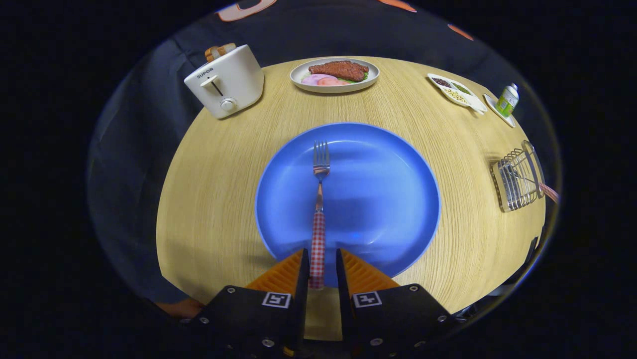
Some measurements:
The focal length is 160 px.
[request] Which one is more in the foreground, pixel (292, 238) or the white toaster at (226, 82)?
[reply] pixel (292, 238)
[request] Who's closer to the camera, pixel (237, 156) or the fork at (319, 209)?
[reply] fork at (319, 209)
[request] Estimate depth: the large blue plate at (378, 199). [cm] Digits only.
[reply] 17.9
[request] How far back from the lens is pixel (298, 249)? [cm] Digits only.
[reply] 16.7
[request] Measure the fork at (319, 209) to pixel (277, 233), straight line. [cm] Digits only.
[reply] 5.8
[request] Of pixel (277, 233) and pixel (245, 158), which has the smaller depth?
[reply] pixel (277, 233)
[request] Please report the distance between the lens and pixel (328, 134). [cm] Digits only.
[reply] 20.4
